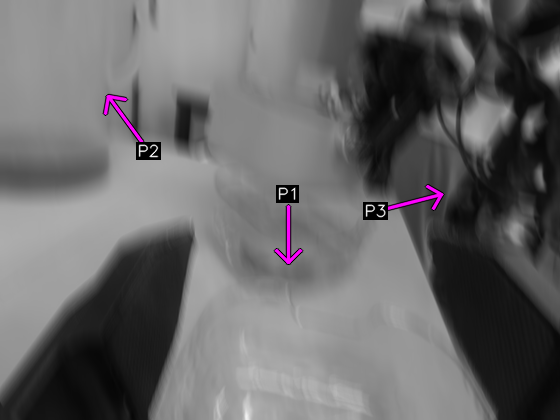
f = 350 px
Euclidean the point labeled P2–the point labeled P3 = 913 millimeters
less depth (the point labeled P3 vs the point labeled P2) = the point labeled P2
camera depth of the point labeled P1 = 325 millimeters
